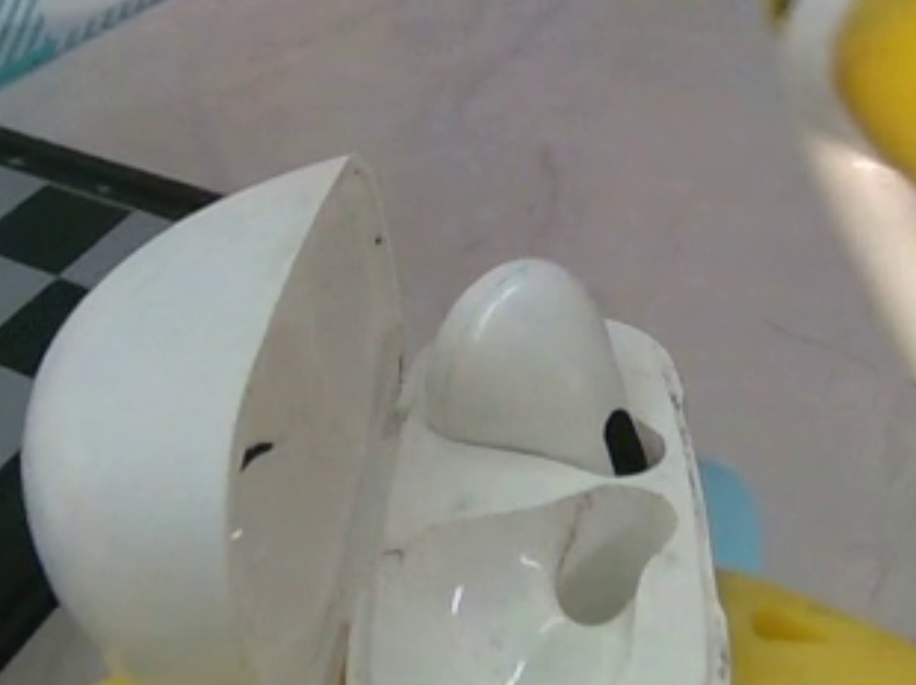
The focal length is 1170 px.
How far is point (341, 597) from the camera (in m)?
0.063
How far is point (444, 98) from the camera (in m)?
0.554
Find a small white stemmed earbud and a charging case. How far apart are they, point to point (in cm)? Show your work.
Small white stemmed earbud: at (524, 376), depth: about 7.7 cm
Charging case: at (279, 515), depth: about 5.7 cm
Gap in the image plane: about 1.3 cm
Depth gap = 7.7 - 5.7 = 2.0 cm
Total distance = sqrt(gap in the image plane^2 + depth gap^2) = sqrt(1.3^2 + 2.0^2) = 2.4 cm
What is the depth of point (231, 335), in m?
0.060
